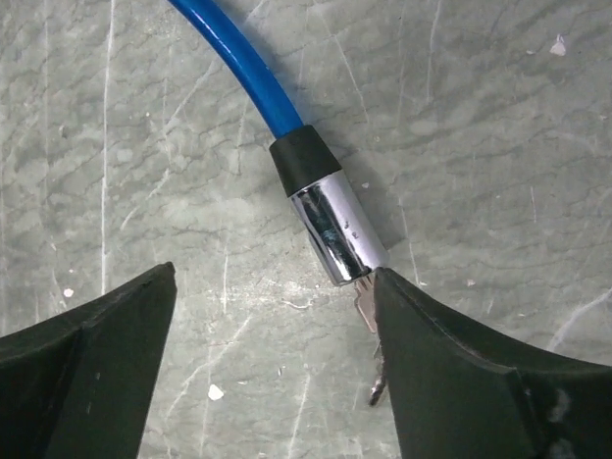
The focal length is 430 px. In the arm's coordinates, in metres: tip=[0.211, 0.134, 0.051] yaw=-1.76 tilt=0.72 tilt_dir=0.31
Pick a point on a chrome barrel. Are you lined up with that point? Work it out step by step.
Chrome barrel: at (336, 229)
Spot straight below the gripper: (314, 241)
Gap right in the image ≈ 0.017 m
Gap up in the image ≈ 0.013 m
Image right, in the arm's axes = (cos(yaw), sin(yaw)) = (cos(-1.76), sin(-1.76)) = (-0.188, -0.982)
Image up, in the arm's axes = (-sin(yaw), cos(yaw)) = (0.982, -0.188)
Move = gap right × image right + gap up × image up = 0.017 × (-0.188, -0.982) + 0.013 × (0.982, -0.188) = (0.010, -0.019) m
Goal = tip + move = (0.211, 0.134) + (0.010, -0.019) = (0.221, 0.115) m
Length of the move = √(0.010² + (-0.019)²) = 0.021 m
Lined up (within 0.02 m)? 0.021 ≥ 0.02, so no
